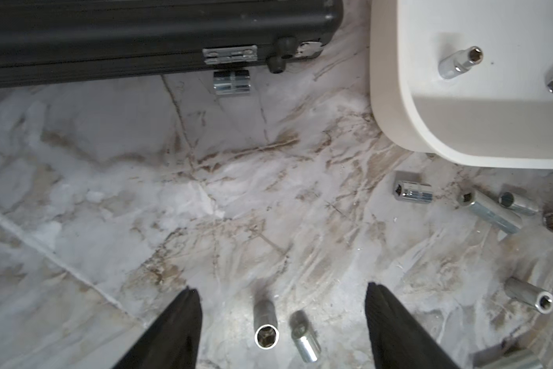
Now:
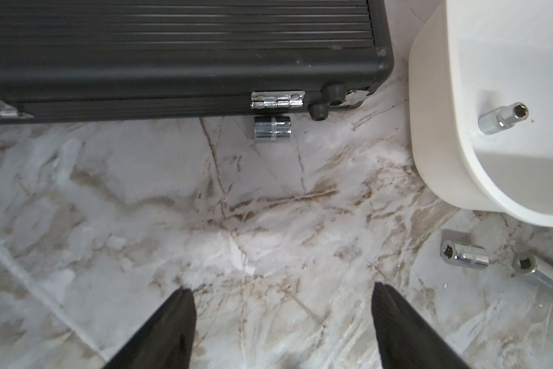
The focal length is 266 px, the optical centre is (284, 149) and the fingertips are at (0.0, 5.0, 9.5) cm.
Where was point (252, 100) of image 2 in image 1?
[205, 57]
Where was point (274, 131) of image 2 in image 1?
[233, 85]
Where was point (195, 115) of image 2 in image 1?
[155, 73]
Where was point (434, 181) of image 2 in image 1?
[387, 127]
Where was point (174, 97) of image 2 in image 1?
[124, 57]
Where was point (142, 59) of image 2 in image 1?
[83, 20]
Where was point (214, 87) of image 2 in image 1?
[163, 46]
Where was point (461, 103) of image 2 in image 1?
[405, 53]
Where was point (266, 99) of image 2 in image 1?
[220, 55]
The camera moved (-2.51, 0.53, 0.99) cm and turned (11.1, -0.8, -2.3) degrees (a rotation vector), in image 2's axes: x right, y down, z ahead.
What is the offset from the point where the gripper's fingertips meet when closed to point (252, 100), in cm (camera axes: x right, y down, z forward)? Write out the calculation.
Match in image 1: (205, 57)
Lens distortion: small
Corrected for the turn = (205, 57) rotated by (-11.1, 0.8, 2.3) degrees = (215, 109)
Disparity in x = 215 - 252 = -37 px
Pixels from centre = 215 - 284 = -69 px
Depth = (focal length * move right - pixels from centre * move ahead) / disparity = (266 * (-2.51) - (-69) * 0.99) / (-37) = (-667.66 - (-68.31)) / (-37) = -599.35 / (-37) = 16.2 cm
Right of the camera ≈ -2.0 cm
Down from the camera ≈ -2.8 cm
Offset = (right, down, depth) - fingertips = (-2.0, -2.8, 16.2) - (0.0, 5.0, 9.5) = (-2.0, -7.8, 6.7) cm
Between the fingers? no
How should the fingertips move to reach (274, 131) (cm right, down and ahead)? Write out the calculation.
Match in image 1: (233, 85)
Lens distortion: small
Corrected for the turn = (233, 85) rotated by (-11.1, 0.8, 2.3) degrees = (240, 136)
Disparity in x = 240 - 274 = -34 px
Pixels from centre = 240 - 284 = -44 px
Depth = (focal length * move right - pixels from centre * move ahead) / disparity = (266 * (-2.51) - (-44) * 0.99) / (-34) = (-667.66 - (-43.56)) / (-34) = -624.1 / (-34) = 18.4 cm
Right of the camera = (x - centre x) * depth / focal length = (274 - 284) * 18.4 / 266 = -0.7 cm
Down from the camera = (y - centre y) * depth / focal length = (131 - 149) * 18.4 / 266 = -1.2 cm
Offset = (right, down, depth) - fingertips = (-0.7, -1.2, 18.4) - (0.0, 5.0, 9.5) = (-0.7, -6.2, 8.9) cm
Between the fingers? no
